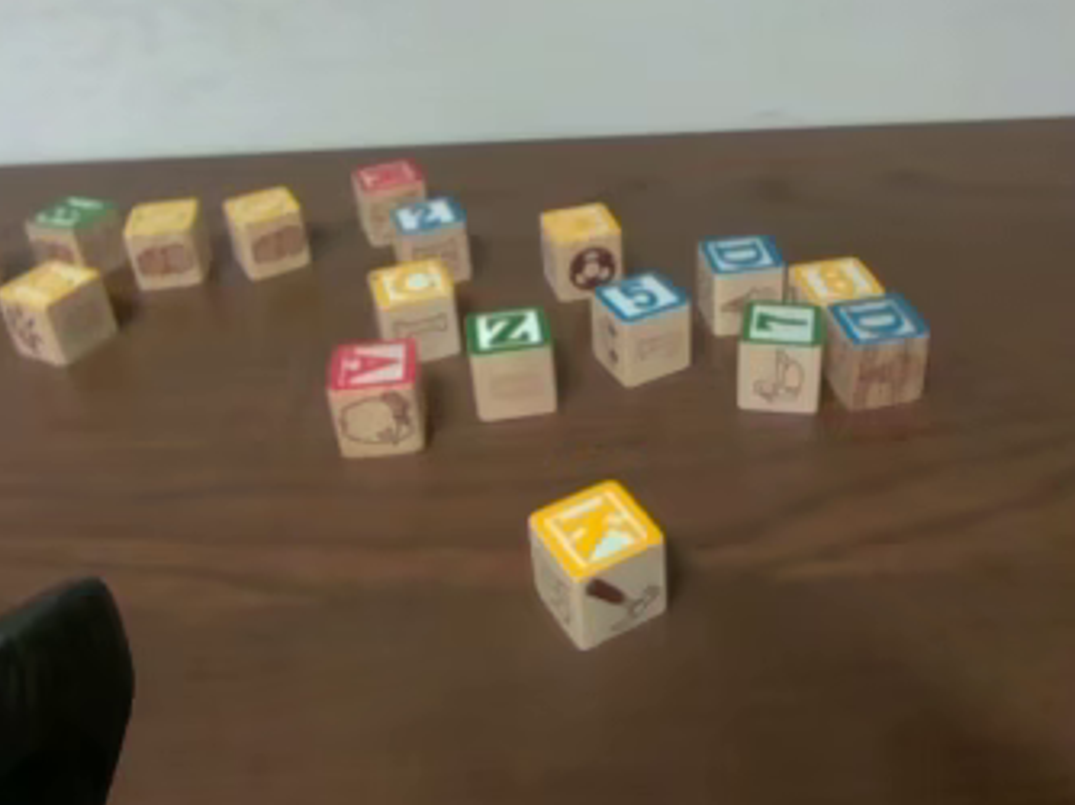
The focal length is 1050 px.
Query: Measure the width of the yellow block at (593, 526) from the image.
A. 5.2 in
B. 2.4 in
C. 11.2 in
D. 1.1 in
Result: D
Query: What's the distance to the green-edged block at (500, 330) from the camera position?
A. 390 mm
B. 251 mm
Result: A
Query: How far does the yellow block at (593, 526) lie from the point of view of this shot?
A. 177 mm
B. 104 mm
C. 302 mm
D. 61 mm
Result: C
